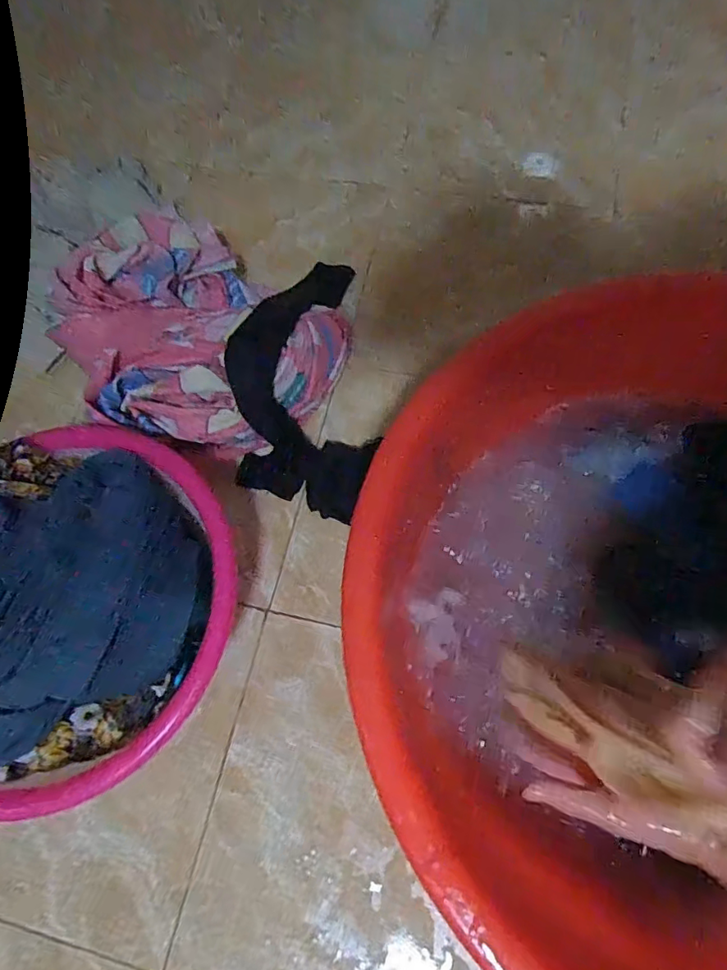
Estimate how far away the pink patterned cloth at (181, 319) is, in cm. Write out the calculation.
Endpoints: (64, 263), (311, 417)
Real span ≈ 32.9 cm
Span in the image = √((311 − 64)² + (417 − 263)²) = 291 px
Focal length ≈ 520 px
Distance = focal length × real span / span in the image = 520 × 32.9 / 291 = 58.8 cm
